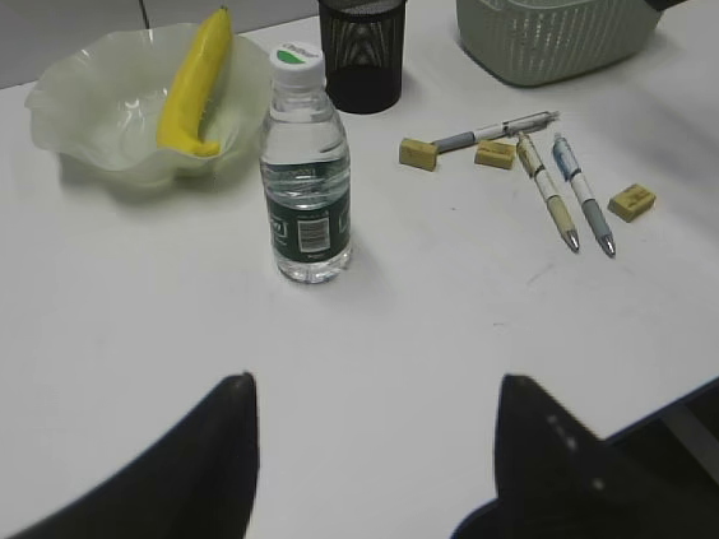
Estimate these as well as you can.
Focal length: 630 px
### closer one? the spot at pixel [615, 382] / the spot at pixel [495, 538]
The spot at pixel [495, 538].

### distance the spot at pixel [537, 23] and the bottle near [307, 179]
Approx. 11.9 inches.

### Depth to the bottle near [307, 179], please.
Approx. 15.1 inches.

